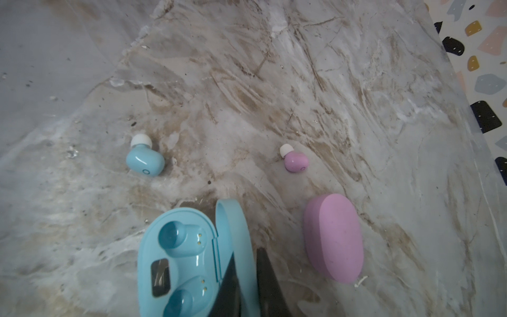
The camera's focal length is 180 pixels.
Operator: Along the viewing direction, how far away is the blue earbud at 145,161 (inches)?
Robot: 4.3 in
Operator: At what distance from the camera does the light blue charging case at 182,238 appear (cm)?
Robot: 9.8 cm
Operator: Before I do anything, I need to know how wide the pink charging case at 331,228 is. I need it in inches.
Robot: 1.7 in
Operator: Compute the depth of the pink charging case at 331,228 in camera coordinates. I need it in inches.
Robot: 5.2 in
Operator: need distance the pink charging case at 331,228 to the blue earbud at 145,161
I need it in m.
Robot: 0.135 m
